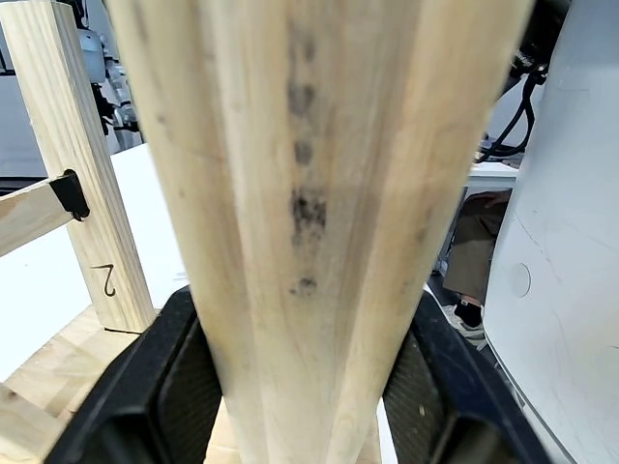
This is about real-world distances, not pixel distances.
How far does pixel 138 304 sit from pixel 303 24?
26.5 cm

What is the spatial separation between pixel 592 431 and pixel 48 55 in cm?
36.2

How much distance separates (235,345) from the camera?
0.063 m

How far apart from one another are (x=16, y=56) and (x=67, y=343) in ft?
0.705

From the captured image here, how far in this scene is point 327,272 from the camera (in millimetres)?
51

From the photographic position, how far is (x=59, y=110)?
17.2 cm

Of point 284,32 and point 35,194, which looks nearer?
point 284,32

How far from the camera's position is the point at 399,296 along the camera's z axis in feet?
0.184

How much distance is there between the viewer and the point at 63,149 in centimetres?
18.5

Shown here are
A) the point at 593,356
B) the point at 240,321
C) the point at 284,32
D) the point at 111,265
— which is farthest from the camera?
the point at 111,265

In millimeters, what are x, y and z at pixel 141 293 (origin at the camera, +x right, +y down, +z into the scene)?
(-139, 33, 244)

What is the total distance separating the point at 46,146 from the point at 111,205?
4.9 centimetres

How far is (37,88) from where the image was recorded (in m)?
0.166

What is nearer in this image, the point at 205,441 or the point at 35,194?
the point at 205,441

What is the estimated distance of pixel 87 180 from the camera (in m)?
0.193

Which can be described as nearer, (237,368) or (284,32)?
(284,32)

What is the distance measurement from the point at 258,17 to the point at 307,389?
67 mm

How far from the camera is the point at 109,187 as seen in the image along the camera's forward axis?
0.201 meters

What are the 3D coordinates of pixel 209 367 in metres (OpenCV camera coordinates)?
(-0.024, 0.027, 0.070)

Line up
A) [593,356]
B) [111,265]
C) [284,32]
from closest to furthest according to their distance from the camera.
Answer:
[284,32]
[593,356]
[111,265]

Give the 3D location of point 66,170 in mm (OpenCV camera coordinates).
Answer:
(-158, -54, 191)

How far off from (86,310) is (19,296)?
0.084m

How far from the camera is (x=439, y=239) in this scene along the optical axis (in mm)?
53
